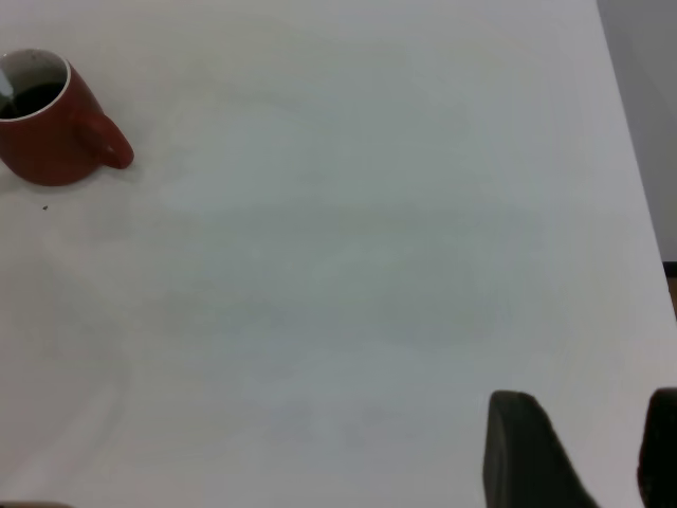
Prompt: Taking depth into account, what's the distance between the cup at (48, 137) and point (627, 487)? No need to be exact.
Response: Around 20 inches.

